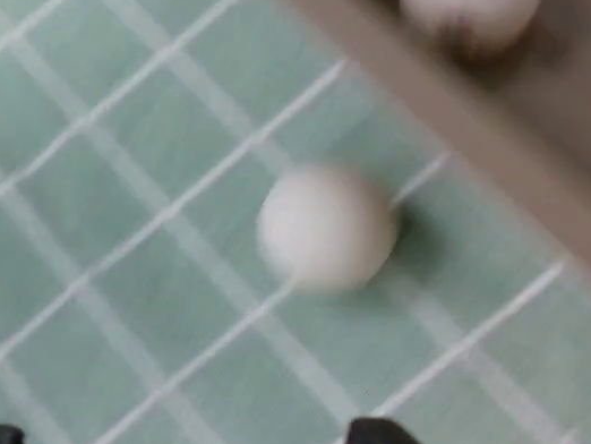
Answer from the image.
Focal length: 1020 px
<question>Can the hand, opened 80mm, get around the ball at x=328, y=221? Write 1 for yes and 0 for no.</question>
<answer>1</answer>
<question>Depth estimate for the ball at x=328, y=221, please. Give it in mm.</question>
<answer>309mm</answer>
